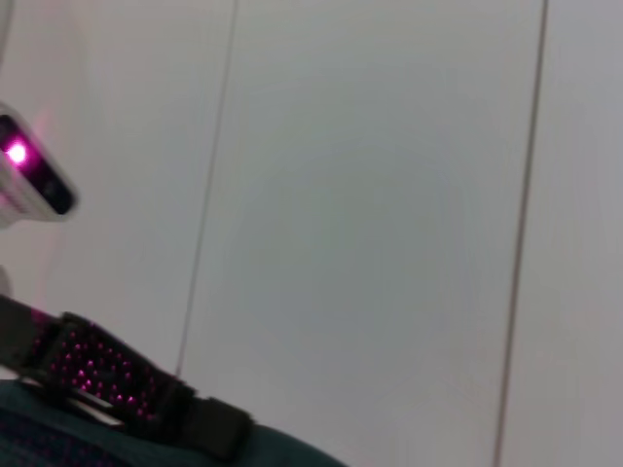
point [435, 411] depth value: 421 mm
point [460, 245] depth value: 423 mm
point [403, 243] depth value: 453 mm
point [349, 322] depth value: 477 mm
